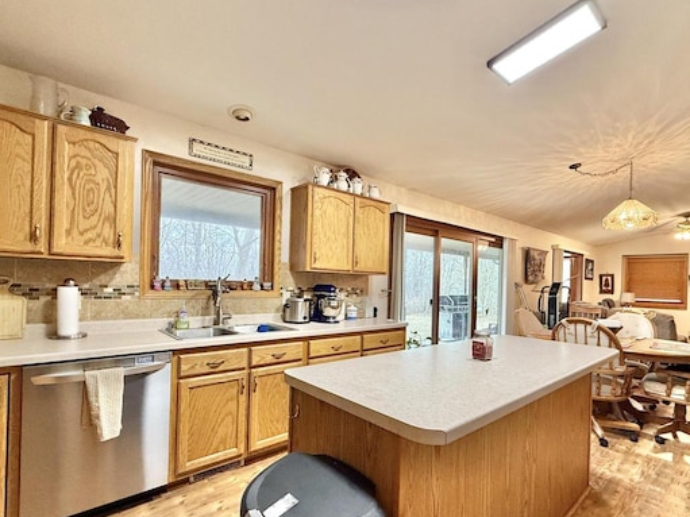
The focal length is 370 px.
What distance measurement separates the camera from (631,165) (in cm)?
354

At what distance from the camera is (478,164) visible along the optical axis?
3.44 meters

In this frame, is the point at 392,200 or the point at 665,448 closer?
the point at 665,448

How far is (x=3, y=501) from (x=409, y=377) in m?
1.83

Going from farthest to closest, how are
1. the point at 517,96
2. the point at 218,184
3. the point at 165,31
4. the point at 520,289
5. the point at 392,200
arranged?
1. the point at 520,289
2. the point at 392,200
3. the point at 218,184
4. the point at 517,96
5. the point at 165,31

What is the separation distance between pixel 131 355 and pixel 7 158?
111cm

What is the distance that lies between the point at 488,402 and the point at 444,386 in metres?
0.20

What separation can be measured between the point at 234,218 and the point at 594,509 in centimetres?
301

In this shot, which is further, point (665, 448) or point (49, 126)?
point (665, 448)

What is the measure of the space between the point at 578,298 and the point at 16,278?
8.88 m

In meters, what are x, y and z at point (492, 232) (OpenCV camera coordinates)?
(2.08, -0.34, 5.01)

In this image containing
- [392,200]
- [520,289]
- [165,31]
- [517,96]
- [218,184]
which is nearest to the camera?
[165,31]

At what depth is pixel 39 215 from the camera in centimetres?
203

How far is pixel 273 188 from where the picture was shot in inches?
124

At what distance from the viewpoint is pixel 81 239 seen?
7.07 ft

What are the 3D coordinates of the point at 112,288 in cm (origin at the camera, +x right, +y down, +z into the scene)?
(-144, 20, 243)

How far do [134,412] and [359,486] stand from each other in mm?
1454

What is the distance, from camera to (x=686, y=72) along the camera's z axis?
2088 mm

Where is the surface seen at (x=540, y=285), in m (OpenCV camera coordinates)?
(3.49, 0.49, 6.19)

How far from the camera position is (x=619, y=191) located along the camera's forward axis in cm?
441

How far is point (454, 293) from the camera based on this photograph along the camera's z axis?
455 centimetres

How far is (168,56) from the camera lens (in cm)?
206

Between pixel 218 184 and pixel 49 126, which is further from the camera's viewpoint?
pixel 218 184
